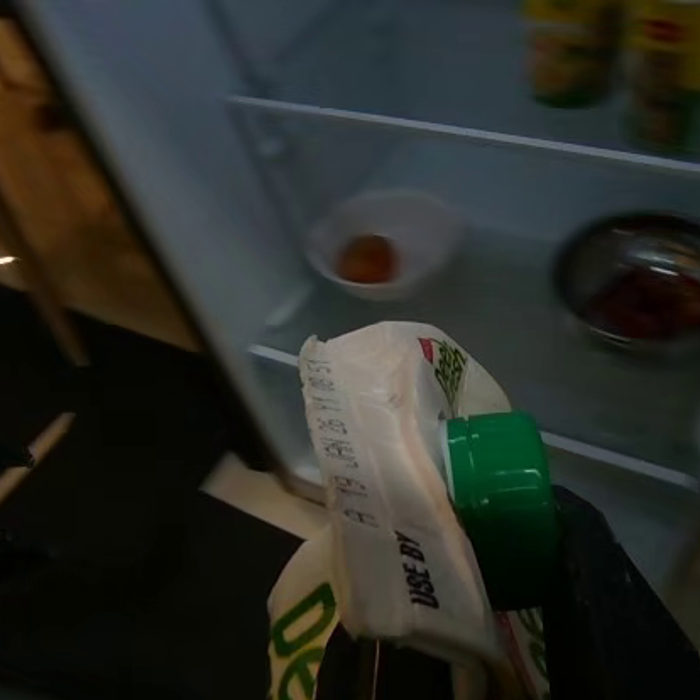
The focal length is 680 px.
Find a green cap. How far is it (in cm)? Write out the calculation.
Position in the image: (501, 504)
Edge pixels: (487, 413), (523, 608)
Apparent span = sqrt((523 - 487)**2 + (608 - 413)**2) = 198 px
Physical span ~ 2.5 cm
Depth = focal length * physical span / apparent span = 680 * 2.5 / 198 = 8.6 cm
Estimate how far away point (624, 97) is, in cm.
49.5
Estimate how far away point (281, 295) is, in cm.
71.9
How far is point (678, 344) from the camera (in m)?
0.547
